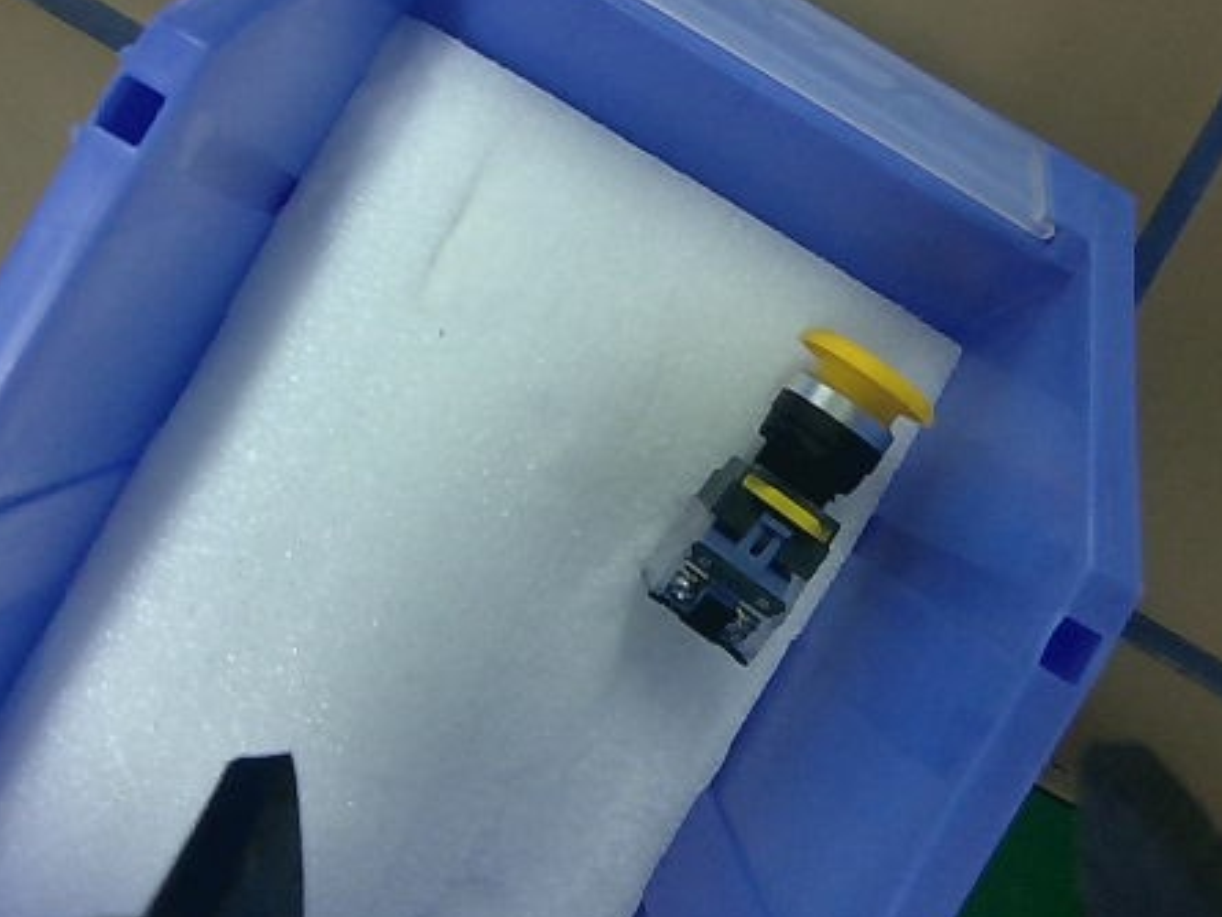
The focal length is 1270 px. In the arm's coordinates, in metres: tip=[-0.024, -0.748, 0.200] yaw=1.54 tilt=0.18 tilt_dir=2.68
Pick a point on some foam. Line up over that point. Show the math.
Foam: pixel (501, 339)
Spot straight below the gripper: (584, 581)
Gap right in the image ~ -0.020 m
Gap up in the image ~ 0.063 m
Image right, in the arm's axes = (cos(yaw), sin(yaw)) = (cos(1.54), sin(1.54)) = (0.031, 1.000)
Image up, in the arm's axes = (-sin(yaw), cos(yaw)) = (-1.000, 0.031)
Move = gap right * image right + gap up * image up = -0.020 * (0.031, 1.000) + 0.063 * (-1.000, 0.031) = (-0.064, -0.018) m
Goal = tip + move = (-0.024, -0.748) + (-0.064, -0.018) = (-0.088, -0.766) m
Length of the move = sqrt((-0.064)**2 + (-0.018)**2) = 0.066 m
Lined up to begin with (within 0.02 m)? 0.066 >= 0.02, so no
